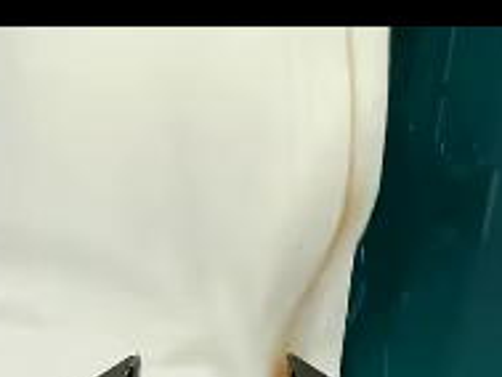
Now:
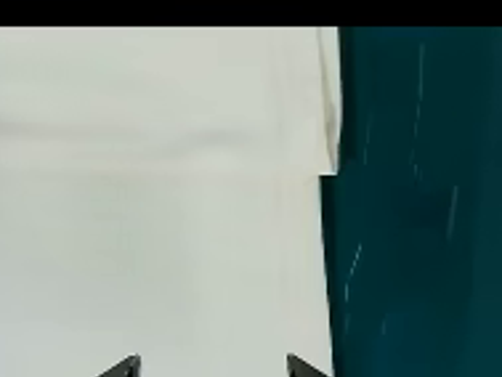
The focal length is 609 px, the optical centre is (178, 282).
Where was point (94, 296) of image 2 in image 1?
out of view
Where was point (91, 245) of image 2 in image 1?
out of view
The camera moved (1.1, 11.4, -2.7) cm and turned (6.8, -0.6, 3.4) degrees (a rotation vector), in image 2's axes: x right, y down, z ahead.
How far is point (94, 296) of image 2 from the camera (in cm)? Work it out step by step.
In image 1: out of view, so can't triangulate
Depth by eye ≈ 31.6 cm
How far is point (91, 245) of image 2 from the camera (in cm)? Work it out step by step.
In image 1: out of view, so can't triangulate
Depth by eye ≈ 30.7 cm
